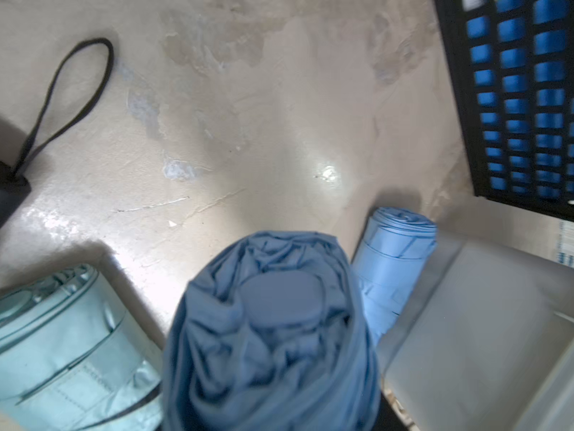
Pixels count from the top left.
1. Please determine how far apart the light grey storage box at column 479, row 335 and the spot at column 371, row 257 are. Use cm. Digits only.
11.0
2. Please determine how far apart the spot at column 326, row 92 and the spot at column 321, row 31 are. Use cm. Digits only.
3.6
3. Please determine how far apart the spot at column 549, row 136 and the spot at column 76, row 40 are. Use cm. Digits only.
34.0
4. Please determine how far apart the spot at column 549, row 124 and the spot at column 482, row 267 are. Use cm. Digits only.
12.5
